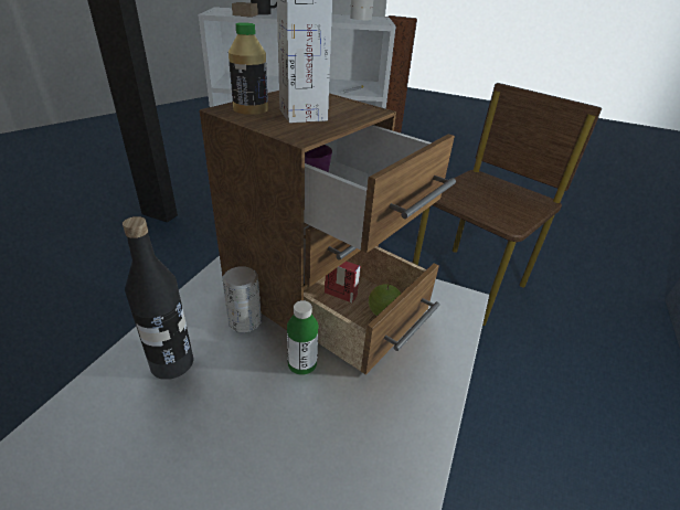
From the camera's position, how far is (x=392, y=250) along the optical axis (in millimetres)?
2223

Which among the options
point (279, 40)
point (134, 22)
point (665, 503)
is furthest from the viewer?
point (134, 22)

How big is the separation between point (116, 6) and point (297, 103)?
1548 millimetres

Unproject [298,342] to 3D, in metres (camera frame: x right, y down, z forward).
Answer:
(-0.070, 0.149, 0.713)

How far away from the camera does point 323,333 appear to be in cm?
79.1

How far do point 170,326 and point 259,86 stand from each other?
417mm

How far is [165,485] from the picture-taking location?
0.593 metres

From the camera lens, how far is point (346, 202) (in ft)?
1.991

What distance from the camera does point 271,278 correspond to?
0.801 m

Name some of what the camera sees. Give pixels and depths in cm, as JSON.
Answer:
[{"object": "can", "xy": [242, 298], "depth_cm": 78.0}, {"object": "bottle", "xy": [303, 339], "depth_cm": 70.8}, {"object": "box", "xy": [343, 282], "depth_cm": 89.0}]

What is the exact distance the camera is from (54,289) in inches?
71.91

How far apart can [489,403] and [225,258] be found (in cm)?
110.6

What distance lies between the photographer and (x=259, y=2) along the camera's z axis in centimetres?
160.9

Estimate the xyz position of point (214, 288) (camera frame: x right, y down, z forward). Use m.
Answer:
(-0.281, 0.076, 0.939)

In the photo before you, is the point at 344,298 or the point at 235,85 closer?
the point at 235,85

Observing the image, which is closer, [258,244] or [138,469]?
[138,469]

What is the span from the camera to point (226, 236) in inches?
32.92

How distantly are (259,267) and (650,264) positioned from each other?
2.312 metres
